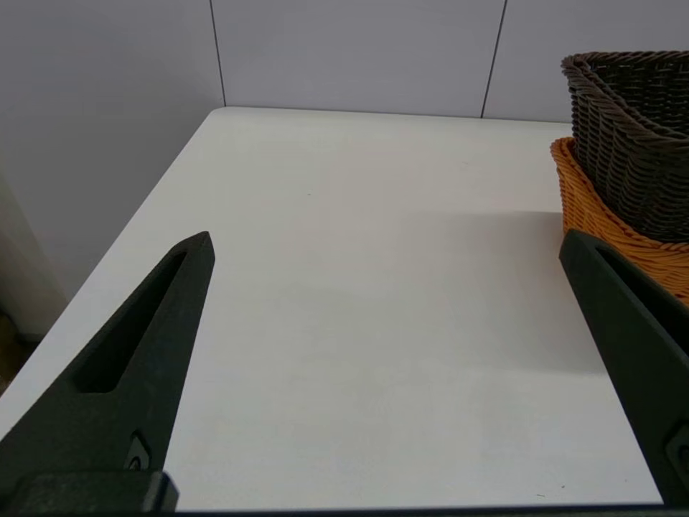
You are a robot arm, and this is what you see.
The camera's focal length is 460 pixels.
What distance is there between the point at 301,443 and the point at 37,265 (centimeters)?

81 cm.

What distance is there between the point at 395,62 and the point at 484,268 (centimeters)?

37 cm.

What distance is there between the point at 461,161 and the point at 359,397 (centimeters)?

39 cm.

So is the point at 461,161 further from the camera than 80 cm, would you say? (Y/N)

N.

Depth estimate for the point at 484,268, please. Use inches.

18 in.

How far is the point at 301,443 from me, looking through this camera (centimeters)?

30 cm.

